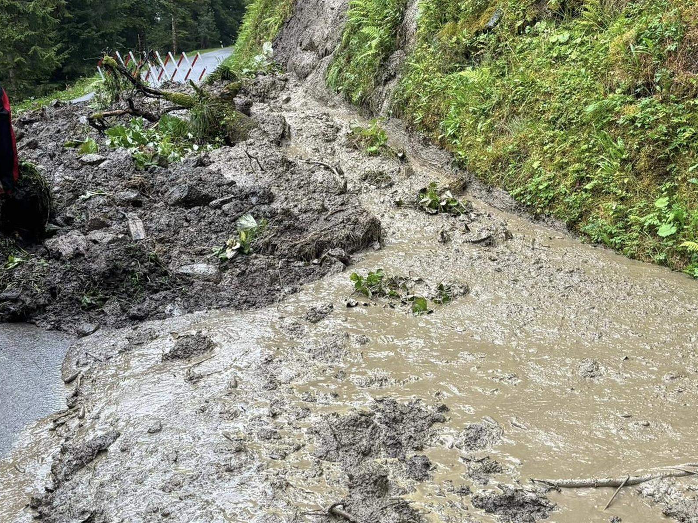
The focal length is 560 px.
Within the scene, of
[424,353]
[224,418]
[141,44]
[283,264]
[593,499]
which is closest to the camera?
[593,499]

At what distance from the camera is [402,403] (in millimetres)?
3963

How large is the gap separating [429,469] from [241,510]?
1.11 metres

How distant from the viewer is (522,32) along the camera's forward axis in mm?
8680

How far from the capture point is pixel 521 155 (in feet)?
24.9

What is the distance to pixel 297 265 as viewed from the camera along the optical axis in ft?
20.4

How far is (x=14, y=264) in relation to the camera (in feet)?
19.7

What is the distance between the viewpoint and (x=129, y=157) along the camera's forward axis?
9.12m

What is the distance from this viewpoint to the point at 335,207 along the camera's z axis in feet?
24.0

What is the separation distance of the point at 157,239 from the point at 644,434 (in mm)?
5446

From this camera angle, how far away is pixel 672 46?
6477 mm

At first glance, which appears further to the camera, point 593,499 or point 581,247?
point 581,247

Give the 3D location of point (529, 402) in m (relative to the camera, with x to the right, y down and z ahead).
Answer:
(1.27, 1.00, 3.94)

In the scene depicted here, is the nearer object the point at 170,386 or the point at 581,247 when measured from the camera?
the point at 170,386

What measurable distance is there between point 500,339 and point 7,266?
5.08 metres

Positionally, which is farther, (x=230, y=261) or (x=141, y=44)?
(x=141, y=44)

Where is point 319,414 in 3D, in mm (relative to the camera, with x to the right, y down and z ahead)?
(-200, 1057, 3877)

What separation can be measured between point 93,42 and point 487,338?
36833mm

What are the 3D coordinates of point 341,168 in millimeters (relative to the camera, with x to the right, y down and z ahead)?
(-118, -1540, 9254)

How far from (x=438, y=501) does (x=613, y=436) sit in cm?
130

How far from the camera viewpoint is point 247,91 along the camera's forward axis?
1398 cm

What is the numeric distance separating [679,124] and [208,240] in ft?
18.1

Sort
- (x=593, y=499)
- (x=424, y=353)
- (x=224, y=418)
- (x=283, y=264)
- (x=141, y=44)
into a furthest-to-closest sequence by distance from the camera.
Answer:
(x=141, y=44)
(x=283, y=264)
(x=424, y=353)
(x=224, y=418)
(x=593, y=499)
